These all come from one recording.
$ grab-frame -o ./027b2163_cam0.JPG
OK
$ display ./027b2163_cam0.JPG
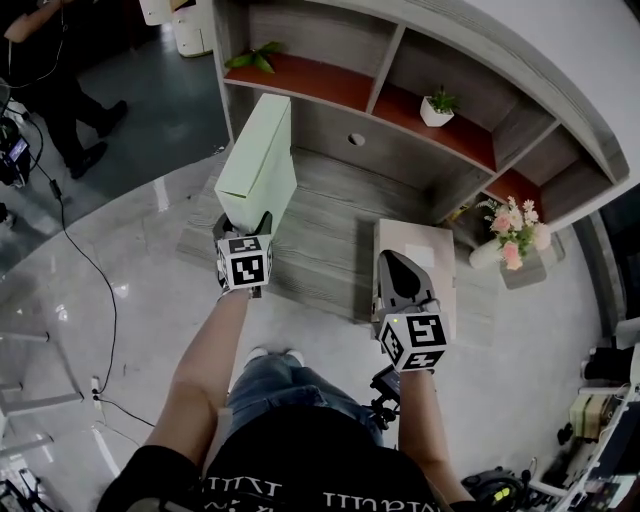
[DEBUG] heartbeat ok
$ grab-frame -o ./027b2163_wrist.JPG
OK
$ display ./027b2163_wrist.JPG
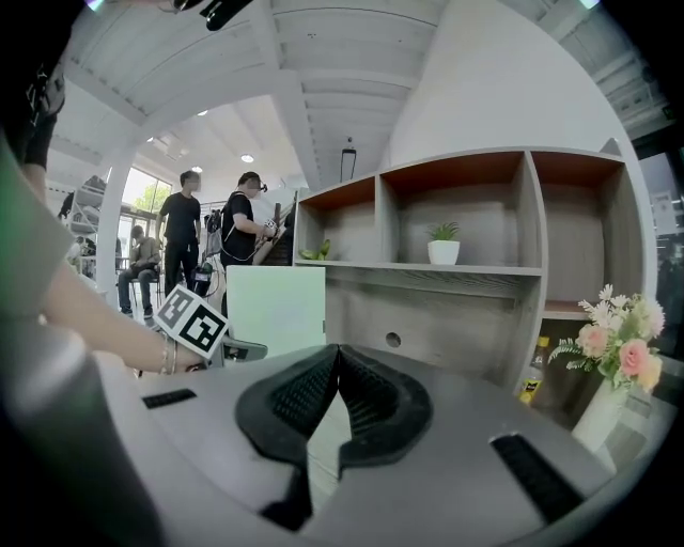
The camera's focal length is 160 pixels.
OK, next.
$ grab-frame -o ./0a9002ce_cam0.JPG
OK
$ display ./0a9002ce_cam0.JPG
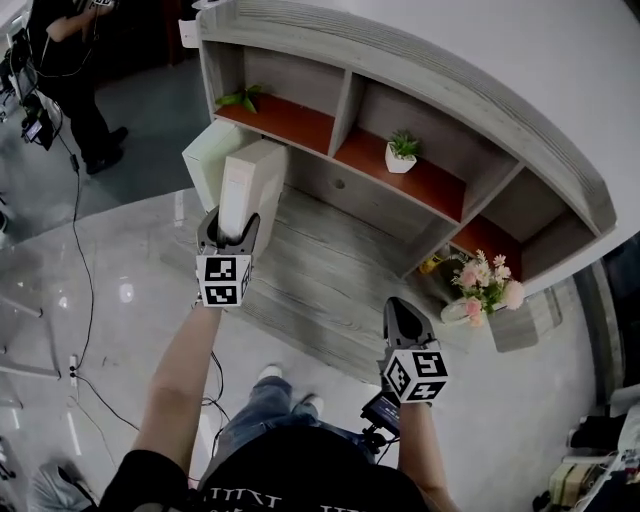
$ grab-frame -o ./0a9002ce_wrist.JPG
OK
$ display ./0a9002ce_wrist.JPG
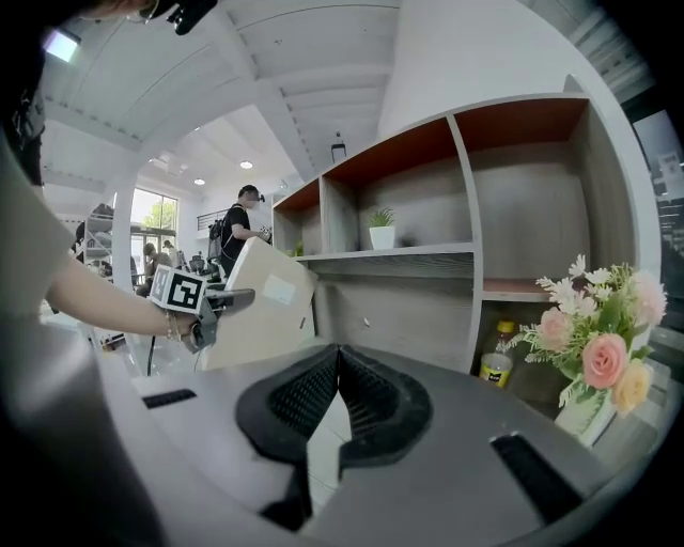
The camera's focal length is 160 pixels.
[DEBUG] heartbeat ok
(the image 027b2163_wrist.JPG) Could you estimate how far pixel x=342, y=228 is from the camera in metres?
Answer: 0.58
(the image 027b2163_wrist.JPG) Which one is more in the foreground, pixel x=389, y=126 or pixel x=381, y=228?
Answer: pixel x=381, y=228
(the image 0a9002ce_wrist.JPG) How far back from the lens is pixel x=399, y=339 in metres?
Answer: 0.41
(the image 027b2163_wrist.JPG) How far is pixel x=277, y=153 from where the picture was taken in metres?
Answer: 3.91
